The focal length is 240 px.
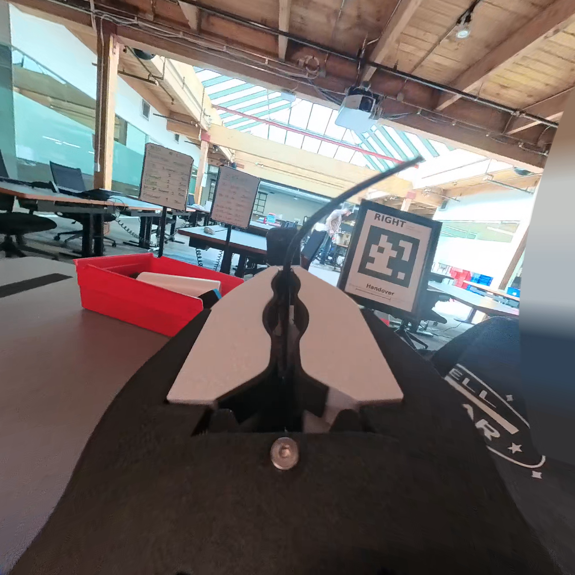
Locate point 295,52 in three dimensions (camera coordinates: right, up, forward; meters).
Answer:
(0.110, 3.384, 3.480)

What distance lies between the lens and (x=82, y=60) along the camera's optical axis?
443.4 centimetres

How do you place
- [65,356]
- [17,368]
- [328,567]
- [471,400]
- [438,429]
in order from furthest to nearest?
[65,356] → [17,368] → [471,400] → [438,429] → [328,567]

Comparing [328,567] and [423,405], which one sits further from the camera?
[423,405]

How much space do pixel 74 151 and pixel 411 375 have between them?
6818 mm

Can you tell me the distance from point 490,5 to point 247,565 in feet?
13.510

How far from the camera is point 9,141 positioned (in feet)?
12.572

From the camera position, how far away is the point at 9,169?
12.789 feet

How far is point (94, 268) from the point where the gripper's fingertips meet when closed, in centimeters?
49.5

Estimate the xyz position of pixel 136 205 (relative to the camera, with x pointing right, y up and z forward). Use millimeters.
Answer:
(-1896, 1022, 3021)

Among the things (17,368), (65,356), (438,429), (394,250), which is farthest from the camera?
(394,250)

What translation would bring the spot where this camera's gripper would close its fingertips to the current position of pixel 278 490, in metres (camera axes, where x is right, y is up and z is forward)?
(-0.001, -0.047, -0.099)

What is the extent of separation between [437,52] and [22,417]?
464.1 centimetres

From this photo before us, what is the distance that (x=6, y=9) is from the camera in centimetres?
333.8

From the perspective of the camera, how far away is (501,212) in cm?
487.0

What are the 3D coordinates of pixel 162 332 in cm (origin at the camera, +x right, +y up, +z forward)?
(-24.9, -9.0, 48.0)

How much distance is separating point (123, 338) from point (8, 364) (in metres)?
0.139

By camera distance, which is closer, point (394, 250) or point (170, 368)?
point (170, 368)

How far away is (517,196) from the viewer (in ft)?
15.137

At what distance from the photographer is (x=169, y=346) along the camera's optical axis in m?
0.079

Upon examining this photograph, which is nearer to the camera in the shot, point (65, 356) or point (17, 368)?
point (17, 368)

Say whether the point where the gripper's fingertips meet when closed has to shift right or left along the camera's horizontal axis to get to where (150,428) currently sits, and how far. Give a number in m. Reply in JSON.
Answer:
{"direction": "left", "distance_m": 0.032}

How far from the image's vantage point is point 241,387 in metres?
0.066

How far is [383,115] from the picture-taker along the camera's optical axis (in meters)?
3.669

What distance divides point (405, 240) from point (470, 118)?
14.916 ft

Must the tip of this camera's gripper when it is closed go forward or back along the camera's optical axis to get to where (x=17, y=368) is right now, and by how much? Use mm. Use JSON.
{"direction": "forward", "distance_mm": 178}

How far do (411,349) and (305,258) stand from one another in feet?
6.914
